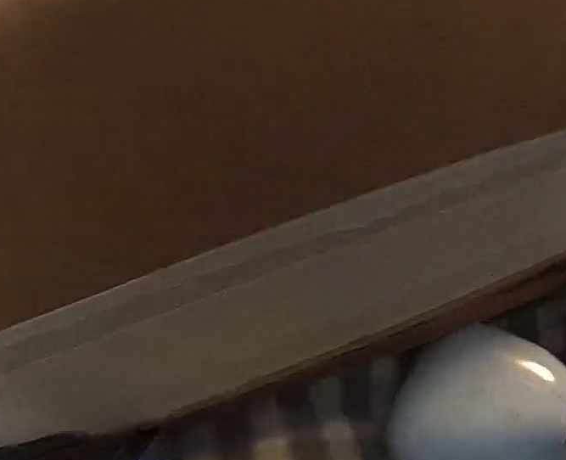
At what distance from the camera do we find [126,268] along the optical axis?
2.99 inches

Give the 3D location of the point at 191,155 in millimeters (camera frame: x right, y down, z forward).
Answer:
(-12, -10, 66)

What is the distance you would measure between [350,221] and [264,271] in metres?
0.02

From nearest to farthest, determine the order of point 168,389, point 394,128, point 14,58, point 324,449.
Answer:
1. point 14,58
2. point 394,128
3. point 168,389
4. point 324,449

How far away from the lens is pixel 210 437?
0.412ft

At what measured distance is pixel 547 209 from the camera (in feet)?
0.32

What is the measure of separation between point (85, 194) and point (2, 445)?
77 millimetres

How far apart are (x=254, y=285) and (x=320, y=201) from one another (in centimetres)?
2.0

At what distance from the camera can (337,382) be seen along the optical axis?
14.0 centimetres

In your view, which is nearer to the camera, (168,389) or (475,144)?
(475,144)

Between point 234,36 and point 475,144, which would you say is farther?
point 475,144

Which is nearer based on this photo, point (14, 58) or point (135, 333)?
point (14, 58)

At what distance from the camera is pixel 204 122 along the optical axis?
0.207 feet

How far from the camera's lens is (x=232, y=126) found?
0.06m

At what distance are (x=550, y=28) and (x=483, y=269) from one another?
0.06 metres

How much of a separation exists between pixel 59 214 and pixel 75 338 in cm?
2.8

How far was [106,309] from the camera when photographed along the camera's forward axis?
0.08m

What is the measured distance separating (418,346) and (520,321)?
0.03 m

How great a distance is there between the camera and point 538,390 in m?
0.12

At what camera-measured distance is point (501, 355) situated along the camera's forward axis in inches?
4.95

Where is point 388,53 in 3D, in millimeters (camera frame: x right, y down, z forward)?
(13, -23, 63)

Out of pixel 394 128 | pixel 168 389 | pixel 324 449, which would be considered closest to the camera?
pixel 394 128

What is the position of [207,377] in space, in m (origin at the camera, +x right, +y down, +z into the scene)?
(-0.016, 0.030, 0.106)
